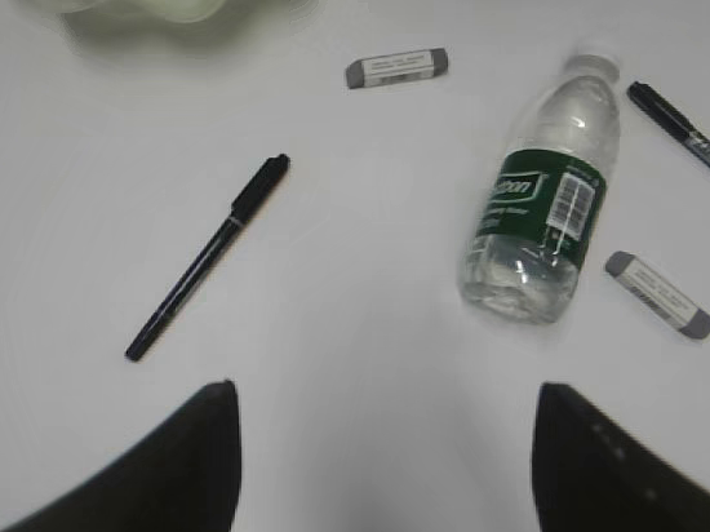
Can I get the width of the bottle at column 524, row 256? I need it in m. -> 0.056 m
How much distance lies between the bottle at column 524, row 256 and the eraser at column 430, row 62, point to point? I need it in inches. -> 5.9 in
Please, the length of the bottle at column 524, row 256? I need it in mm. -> 165 mm
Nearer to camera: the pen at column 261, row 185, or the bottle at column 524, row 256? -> the bottle
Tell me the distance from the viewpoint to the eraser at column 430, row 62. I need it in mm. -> 399 mm
